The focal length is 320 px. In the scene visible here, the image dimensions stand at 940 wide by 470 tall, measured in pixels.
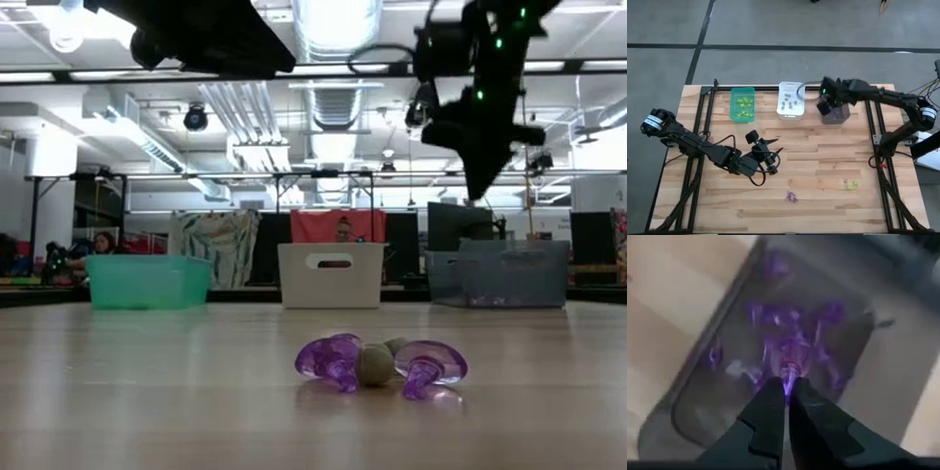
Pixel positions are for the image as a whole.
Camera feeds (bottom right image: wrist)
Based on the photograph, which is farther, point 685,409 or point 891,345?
point 891,345

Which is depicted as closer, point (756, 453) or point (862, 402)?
point (756, 453)

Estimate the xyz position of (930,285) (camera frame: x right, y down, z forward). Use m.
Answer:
(0.127, -0.058, 0.280)

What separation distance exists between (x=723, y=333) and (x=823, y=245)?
118 millimetres

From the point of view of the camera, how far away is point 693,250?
9.80 inches

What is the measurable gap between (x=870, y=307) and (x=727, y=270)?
0.424 feet

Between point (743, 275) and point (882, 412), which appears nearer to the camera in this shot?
point (743, 275)

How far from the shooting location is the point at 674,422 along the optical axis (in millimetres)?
237

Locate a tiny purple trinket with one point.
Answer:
(789, 372)

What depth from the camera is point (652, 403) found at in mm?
234

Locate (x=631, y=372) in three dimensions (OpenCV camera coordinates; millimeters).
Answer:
(-115, 15, 231)

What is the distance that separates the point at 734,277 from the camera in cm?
25.7

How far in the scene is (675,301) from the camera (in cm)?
24.3

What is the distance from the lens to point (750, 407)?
8.2 cm

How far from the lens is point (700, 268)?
0.820 feet

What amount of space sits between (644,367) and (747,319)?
88 millimetres

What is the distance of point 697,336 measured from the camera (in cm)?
24.6

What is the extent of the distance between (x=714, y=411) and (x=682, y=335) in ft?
0.211
